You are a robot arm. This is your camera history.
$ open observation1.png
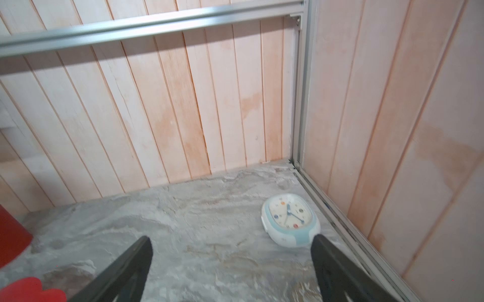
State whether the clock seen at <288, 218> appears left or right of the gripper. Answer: right
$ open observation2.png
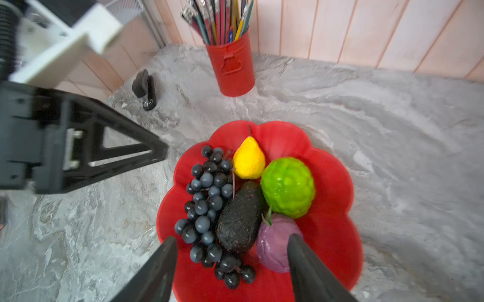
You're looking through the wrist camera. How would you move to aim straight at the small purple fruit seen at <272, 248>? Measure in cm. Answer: Move 4.8 centimeters right and 8.7 centimeters down to align with the small purple fruit seen at <272, 248>.
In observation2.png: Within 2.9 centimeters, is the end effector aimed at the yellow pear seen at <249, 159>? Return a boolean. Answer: False
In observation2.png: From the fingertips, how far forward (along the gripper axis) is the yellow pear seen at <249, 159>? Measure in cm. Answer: Something like 15.6 centimeters.
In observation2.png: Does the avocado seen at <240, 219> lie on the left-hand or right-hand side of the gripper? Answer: Right, that's it.
